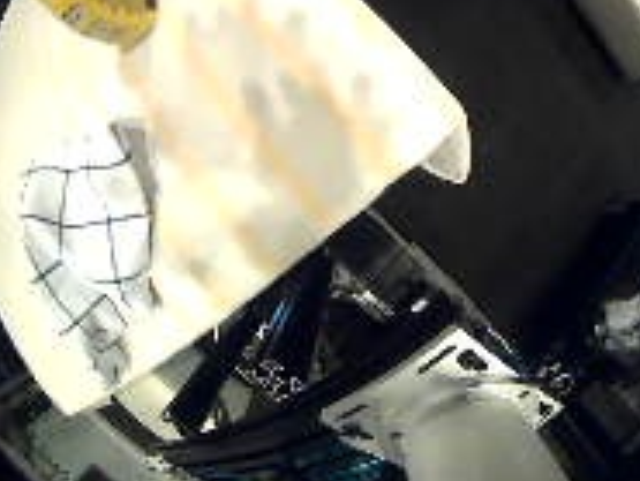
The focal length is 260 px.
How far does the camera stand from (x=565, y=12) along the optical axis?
45.1 centimetres

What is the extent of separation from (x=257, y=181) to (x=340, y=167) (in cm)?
6.9

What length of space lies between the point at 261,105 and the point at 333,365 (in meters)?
0.38

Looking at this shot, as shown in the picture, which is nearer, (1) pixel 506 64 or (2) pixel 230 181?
(2) pixel 230 181

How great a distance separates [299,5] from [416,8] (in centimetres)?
81.7

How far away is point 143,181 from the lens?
9.06 inches

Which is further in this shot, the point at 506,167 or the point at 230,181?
the point at 506,167

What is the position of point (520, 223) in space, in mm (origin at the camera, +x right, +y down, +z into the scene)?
(724, -11, 795)

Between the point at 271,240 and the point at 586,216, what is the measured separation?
1211mm

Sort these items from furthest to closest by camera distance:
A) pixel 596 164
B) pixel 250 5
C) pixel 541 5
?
pixel 596 164 > pixel 541 5 > pixel 250 5

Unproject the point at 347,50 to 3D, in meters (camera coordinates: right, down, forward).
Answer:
(0.018, -0.142, 0.160)

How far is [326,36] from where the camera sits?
159 millimetres

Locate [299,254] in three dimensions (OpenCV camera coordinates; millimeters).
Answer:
(-17, 12, 221)

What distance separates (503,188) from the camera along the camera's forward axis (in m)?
0.77

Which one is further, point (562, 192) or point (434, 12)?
point (562, 192)

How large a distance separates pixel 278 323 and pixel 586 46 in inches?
54.46

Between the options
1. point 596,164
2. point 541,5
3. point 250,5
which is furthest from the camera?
point 596,164

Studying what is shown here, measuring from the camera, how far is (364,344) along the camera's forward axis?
2.020 feet

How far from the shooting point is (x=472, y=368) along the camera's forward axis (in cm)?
16.6

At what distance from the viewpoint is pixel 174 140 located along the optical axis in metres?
0.21

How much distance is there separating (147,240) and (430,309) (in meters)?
0.26

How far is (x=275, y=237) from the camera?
0.719 ft

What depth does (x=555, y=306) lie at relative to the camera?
877mm
